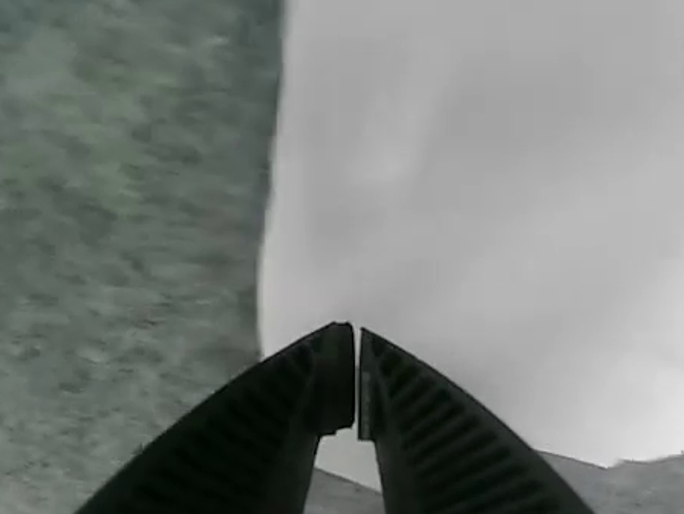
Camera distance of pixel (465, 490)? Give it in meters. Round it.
0.09 meters
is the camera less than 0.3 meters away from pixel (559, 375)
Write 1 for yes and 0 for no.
1
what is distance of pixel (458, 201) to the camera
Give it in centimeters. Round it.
14 centimeters
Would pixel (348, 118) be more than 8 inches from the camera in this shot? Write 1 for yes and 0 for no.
0
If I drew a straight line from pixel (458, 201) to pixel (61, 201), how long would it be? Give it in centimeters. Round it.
8 centimeters
